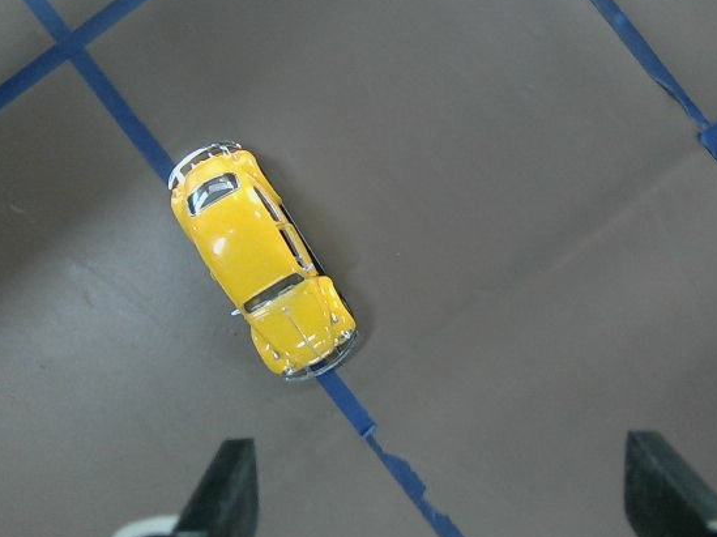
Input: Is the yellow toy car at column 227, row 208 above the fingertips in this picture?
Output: Yes.
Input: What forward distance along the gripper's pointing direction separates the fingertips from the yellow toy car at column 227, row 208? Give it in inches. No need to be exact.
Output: Around 5 inches forward.
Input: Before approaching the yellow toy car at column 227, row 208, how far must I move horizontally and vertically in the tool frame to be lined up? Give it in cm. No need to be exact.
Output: Move 9 centimetres to the left and 5 centimetres up.
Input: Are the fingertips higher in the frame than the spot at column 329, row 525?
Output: Yes.
